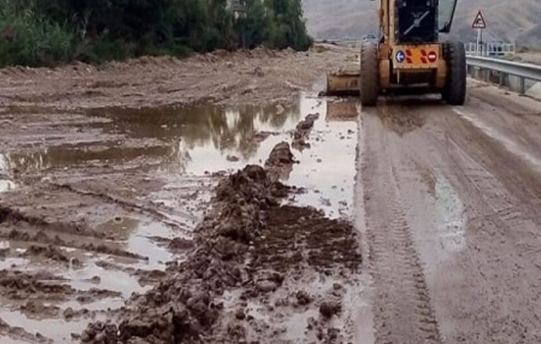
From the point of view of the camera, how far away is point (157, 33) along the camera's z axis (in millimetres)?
45342

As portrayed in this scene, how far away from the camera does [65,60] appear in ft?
108

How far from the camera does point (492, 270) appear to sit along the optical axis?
19.7 feet

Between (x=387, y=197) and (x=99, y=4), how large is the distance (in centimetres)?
3325

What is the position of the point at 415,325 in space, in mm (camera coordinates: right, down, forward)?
(834, 883, 4953)

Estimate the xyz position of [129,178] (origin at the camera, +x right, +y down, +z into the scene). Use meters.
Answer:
(-1.56, 0.08, 9.62)

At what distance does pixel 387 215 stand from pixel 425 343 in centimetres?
303

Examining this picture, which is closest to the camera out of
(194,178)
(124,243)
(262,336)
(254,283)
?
(262,336)

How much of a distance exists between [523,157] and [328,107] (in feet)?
26.9

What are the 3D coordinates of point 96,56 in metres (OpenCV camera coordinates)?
(-7.24, -4.82, 36.21)

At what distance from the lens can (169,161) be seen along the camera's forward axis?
432 inches

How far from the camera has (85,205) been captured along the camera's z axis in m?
8.19

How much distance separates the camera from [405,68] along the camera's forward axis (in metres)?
18.5

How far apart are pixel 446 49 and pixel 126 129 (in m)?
7.90

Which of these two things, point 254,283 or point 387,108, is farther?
point 387,108

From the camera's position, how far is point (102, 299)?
556 cm

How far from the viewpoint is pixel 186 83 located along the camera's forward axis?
25.7 metres

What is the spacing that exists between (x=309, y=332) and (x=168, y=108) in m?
13.5

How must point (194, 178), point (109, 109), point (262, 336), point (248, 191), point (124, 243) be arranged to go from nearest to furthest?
point (262, 336) → point (124, 243) → point (248, 191) → point (194, 178) → point (109, 109)

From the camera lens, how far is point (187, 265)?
19.8 ft

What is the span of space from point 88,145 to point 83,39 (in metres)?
25.5

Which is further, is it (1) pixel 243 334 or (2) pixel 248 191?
(2) pixel 248 191

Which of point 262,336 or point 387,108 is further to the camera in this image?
point 387,108
